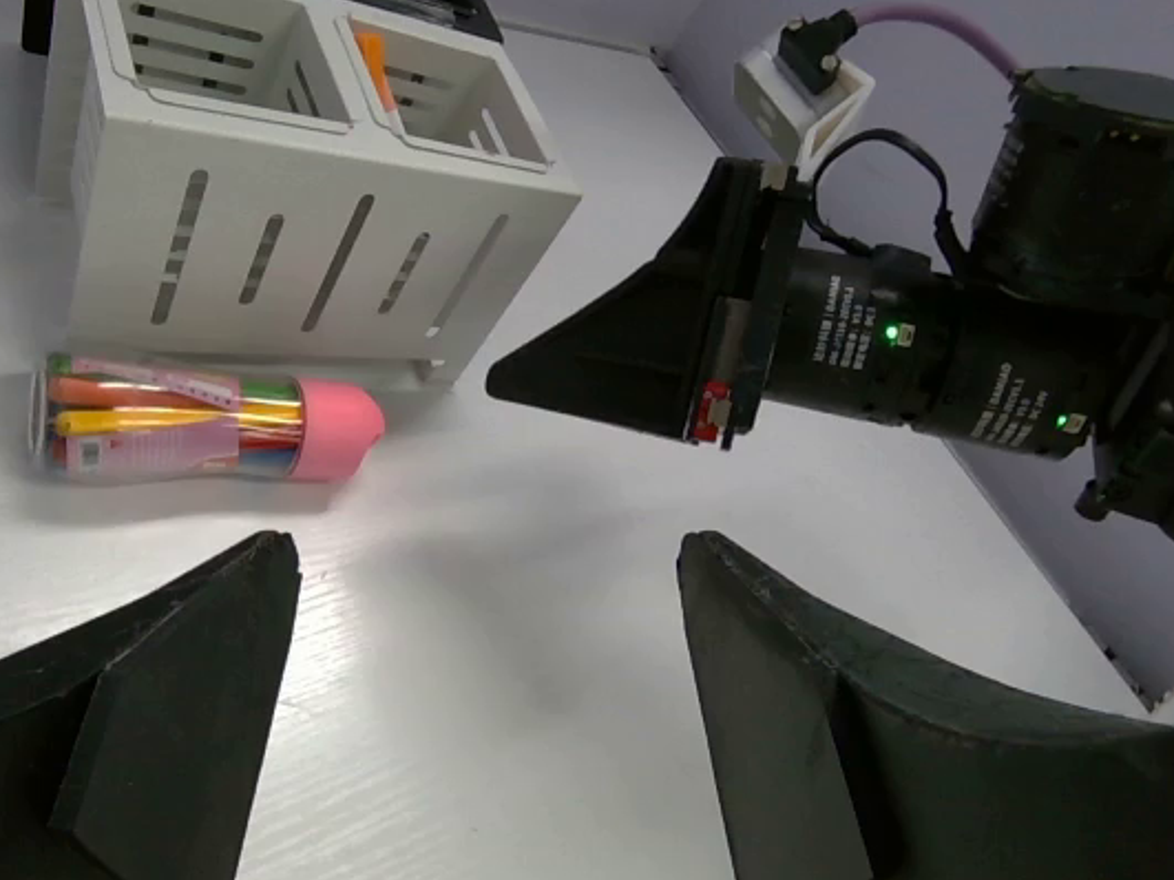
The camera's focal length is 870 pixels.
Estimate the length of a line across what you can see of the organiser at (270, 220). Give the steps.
True span ≈ 22.6 cm
Opposite edges: (42, 127), (571, 208)
Span in the image = √((571 − 42)² + (208 − 127)²) = 535 px
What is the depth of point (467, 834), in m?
0.320
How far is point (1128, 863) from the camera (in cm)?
4.5
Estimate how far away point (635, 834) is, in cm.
35.3
